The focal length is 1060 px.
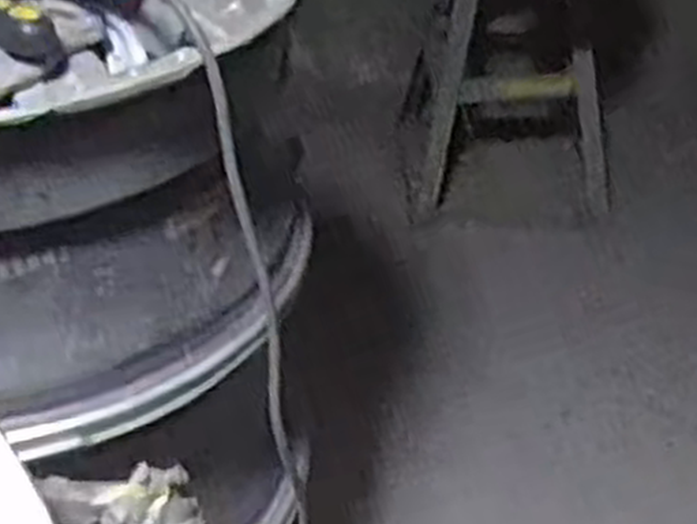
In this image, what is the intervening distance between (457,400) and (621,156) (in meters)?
0.632

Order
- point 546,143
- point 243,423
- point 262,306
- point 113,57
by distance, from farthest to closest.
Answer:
1. point 546,143
2. point 243,423
3. point 262,306
4. point 113,57

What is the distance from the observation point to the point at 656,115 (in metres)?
2.183

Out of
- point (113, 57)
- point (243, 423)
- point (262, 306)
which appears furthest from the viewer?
point (243, 423)

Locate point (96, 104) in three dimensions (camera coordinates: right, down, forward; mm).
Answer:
(-140, -87, 603)

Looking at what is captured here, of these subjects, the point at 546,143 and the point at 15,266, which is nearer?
the point at 15,266

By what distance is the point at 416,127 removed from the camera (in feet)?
8.343

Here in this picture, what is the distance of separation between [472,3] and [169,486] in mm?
1755

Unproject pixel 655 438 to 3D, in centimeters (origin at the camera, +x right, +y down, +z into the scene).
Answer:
(56.4, 32.4, 190.6)

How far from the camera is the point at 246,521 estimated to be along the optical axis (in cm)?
92.3

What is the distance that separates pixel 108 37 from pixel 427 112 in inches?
70.18

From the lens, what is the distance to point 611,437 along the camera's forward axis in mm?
1893

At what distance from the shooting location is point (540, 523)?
72.00 inches

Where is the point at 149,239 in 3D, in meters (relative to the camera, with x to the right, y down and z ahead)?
(-0.134, -0.014, 0.720)

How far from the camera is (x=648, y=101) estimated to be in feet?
7.256

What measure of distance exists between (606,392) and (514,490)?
0.261 m

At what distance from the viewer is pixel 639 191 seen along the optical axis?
211.1 centimetres

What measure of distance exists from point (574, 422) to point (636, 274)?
1.079 feet

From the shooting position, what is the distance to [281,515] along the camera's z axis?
3.091ft

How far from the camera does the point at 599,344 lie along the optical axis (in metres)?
1.974

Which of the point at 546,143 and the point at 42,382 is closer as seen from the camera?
the point at 42,382

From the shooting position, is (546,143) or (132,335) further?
(546,143)

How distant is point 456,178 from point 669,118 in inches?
18.57
